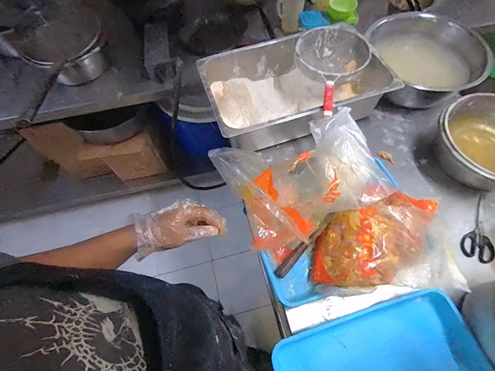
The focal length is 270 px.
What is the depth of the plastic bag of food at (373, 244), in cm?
61.6
